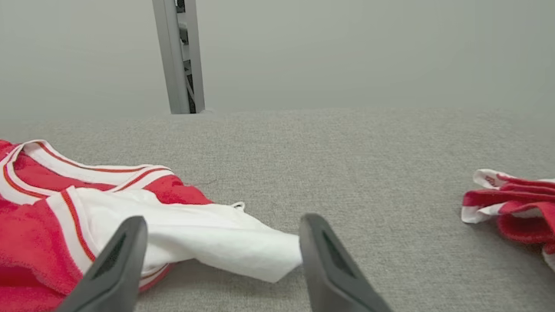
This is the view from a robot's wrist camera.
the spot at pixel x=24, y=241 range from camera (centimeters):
17.9
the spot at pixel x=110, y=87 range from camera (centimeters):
64.3
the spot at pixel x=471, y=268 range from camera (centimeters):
22.9
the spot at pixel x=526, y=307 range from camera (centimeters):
21.0
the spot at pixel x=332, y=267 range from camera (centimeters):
8.8
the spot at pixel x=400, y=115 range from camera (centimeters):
41.9
